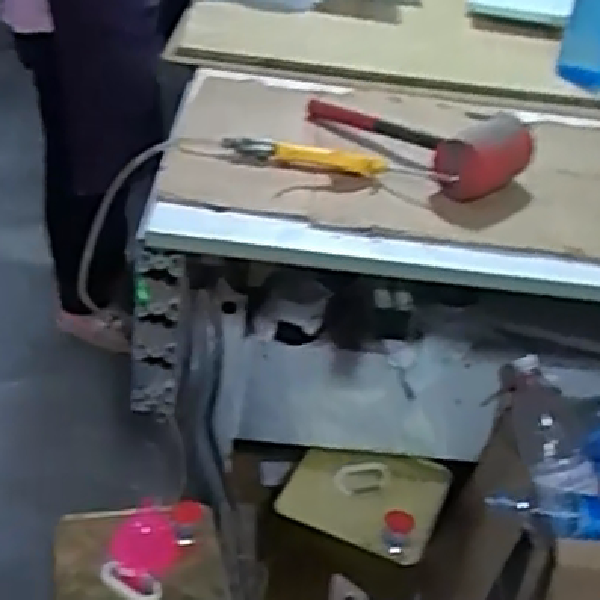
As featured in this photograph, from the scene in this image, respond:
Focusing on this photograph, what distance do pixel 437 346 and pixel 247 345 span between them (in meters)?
0.300

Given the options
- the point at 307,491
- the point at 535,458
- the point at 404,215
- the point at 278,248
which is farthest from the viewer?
the point at 307,491

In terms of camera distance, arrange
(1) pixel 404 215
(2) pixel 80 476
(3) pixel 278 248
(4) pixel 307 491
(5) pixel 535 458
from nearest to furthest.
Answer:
(3) pixel 278 248
(1) pixel 404 215
(5) pixel 535 458
(4) pixel 307 491
(2) pixel 80 476

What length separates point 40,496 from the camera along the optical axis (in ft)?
5.807

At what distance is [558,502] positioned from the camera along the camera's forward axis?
4.202 ft

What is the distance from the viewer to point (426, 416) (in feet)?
5.043

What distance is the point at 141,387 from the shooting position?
1142mm

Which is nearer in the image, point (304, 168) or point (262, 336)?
point (304, 168)

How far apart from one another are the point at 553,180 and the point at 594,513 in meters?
0.455

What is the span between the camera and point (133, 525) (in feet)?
4.524

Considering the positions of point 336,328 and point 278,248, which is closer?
point 278,248

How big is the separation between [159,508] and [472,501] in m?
0.528

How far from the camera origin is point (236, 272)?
4.995ft

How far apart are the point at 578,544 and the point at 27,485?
1.110 metres

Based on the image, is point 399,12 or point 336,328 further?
point 399,12

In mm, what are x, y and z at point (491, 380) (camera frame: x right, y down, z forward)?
(307, 129, 1474)

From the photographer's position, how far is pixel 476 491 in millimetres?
1543

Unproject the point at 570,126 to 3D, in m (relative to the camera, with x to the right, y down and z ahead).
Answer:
(0.407, -0.261, 1.391)

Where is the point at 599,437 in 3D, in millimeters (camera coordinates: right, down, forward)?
(434, 200, 1337)

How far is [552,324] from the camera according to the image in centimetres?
145.3

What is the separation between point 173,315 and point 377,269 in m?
0.255

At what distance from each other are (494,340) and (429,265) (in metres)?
0.523

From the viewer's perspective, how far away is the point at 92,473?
187.9cm
